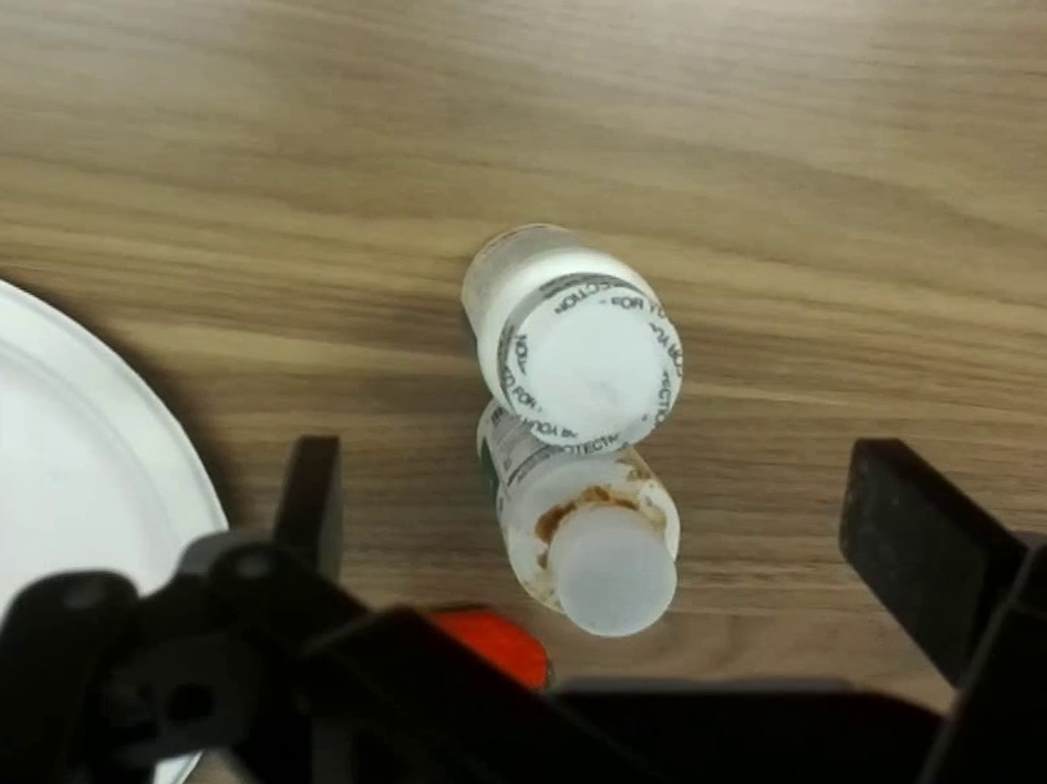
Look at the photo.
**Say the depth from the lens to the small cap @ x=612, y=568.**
21 centimetres

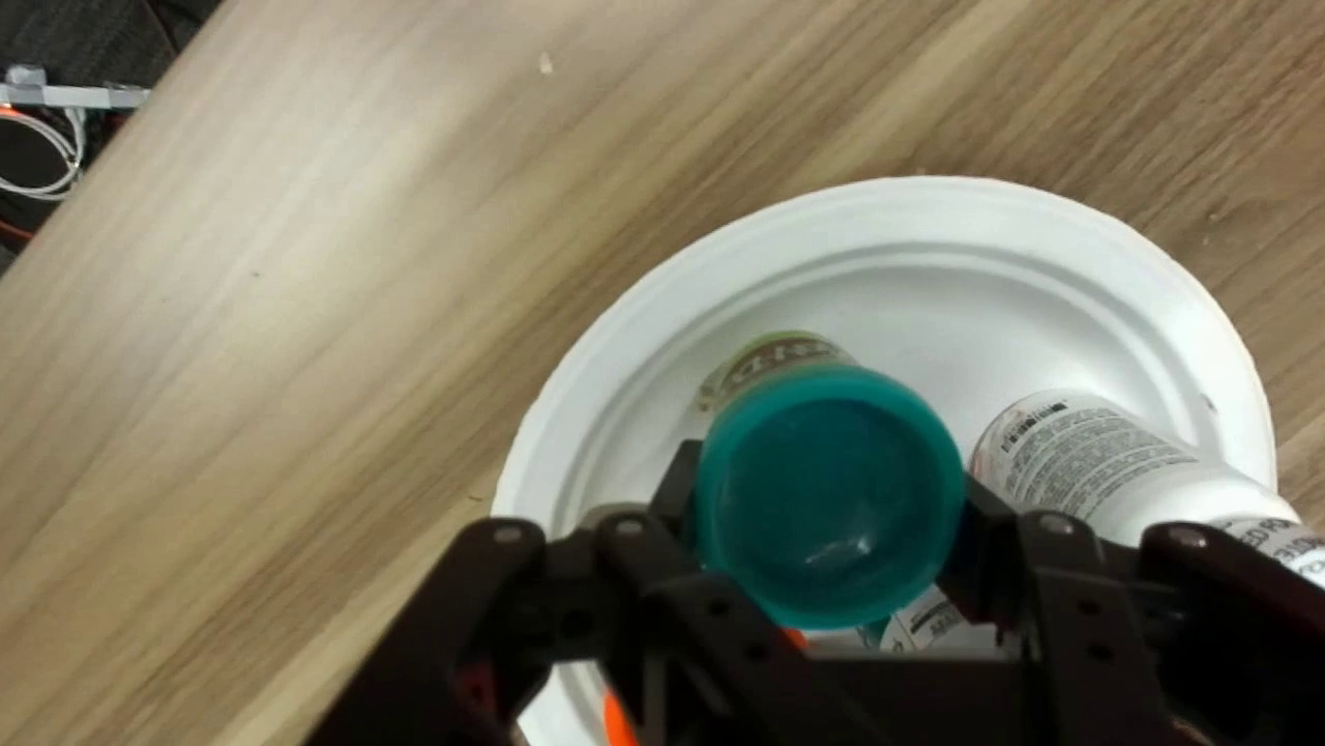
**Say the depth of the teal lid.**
15 centimetres

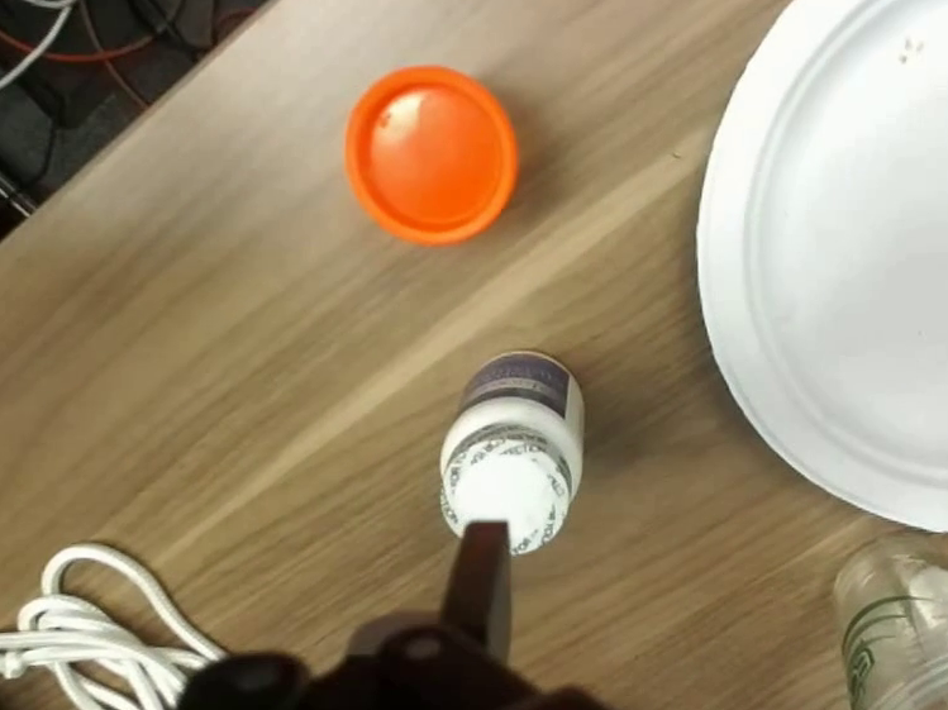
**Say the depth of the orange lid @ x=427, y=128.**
27 centimetres

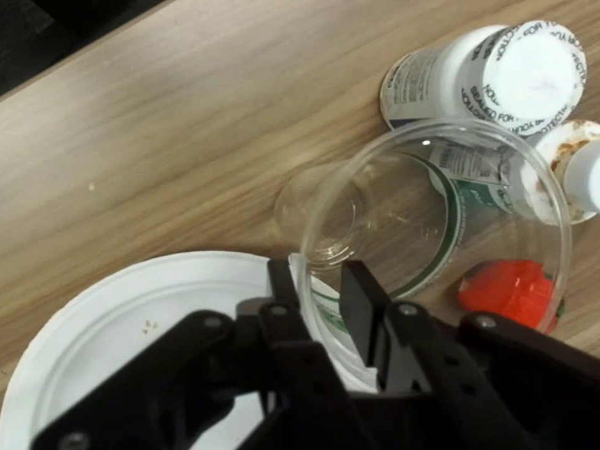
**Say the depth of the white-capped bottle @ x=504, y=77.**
16 centimetres

